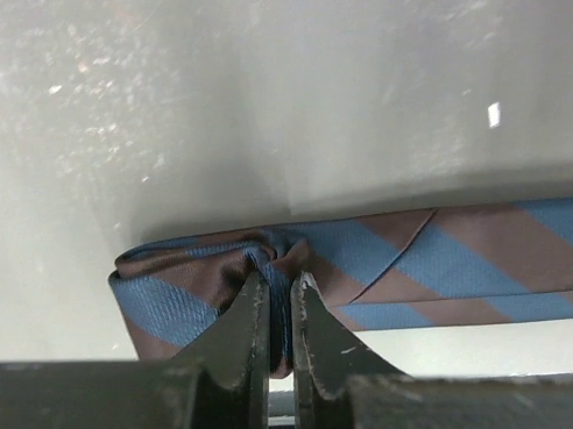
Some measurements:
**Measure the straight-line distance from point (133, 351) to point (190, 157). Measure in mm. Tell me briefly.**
Around 97 millimetres, point to point.

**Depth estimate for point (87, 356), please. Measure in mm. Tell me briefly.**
200 millimetres from the camera.

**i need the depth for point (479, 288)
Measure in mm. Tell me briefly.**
Roughly 165 millimetres.

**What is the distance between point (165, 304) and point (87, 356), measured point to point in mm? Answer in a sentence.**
I get 76 millimetres.

